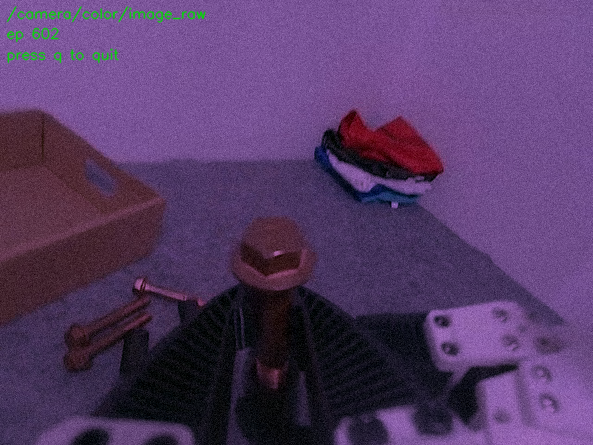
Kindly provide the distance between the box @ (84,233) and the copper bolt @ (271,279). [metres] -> 0.27
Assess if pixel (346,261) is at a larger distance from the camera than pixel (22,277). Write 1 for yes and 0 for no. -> 1
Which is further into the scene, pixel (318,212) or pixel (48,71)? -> pixel (318,212)
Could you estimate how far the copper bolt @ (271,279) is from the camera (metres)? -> 0.11
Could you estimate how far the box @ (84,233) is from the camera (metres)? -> 0.32
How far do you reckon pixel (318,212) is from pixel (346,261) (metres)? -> 0.11
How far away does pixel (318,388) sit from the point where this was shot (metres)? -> 0.09
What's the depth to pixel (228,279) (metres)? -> 0.43
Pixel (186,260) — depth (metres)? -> 0.43
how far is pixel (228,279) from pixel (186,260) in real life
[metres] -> 0.05
